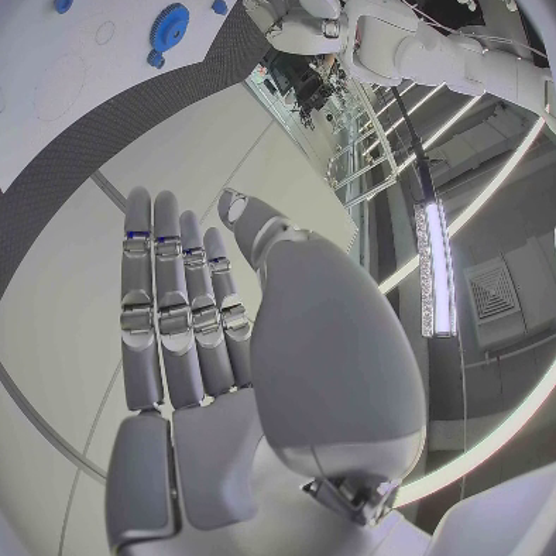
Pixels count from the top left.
1. Need to know the nearer one: the spot at pixel [136, 127] or the spot at pixel [109, 313].
The spot at pixel [136, 127]
2. Need to know the nearer one: the spot at pixel [120, 369] or the spot at pixel [408, 205].
The spot at pixel [120, 369]
3. Need to know the nearer one: the spot at pixel [178, 155] or the spot at pixel [127, 124].
The spot at pixel [127, 124]
4. Give the depth of the spot at pixel [112, 209] relative to the camera. Report lengths in mm.
737 millimeters
5. Tell me the distance between the spot at pixel [109, 313] and the spot at pixel [112, 209]. Report lengths in mm.
439 millimeters
